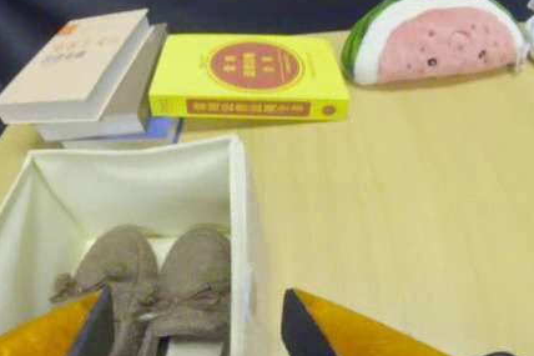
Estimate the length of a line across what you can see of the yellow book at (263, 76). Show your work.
Actual span: about 26.6 cm
Endpoints: (155, 74), (343, 79)
Apparent span = sqrt((343 - 155)^2 + (79 - 74)^2) = 188 px
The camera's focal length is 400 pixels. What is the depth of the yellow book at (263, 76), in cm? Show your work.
Distance = focal length * actual span / apparent span = 400 * 26.6 / 188 = 56.6 cm
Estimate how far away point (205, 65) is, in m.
0.577
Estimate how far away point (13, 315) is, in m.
0.250
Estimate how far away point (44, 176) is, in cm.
33.9
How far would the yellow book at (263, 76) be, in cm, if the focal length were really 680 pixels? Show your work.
Distance = focal length * actual span / apparent span = 680 * 26.6 / 188 = 96.2 cm
